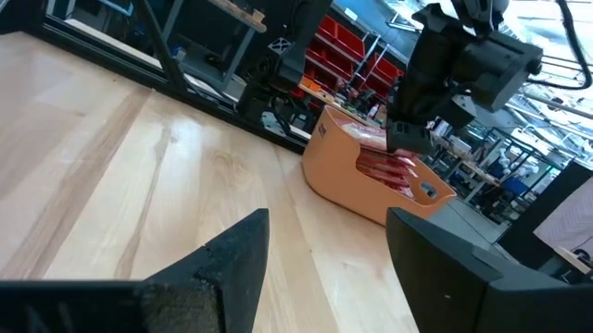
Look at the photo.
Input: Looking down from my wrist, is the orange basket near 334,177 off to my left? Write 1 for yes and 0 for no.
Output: 0
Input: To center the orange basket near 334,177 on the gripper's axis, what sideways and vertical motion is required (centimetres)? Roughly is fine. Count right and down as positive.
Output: 5, 13
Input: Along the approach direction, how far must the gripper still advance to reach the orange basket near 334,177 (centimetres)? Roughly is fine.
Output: 35
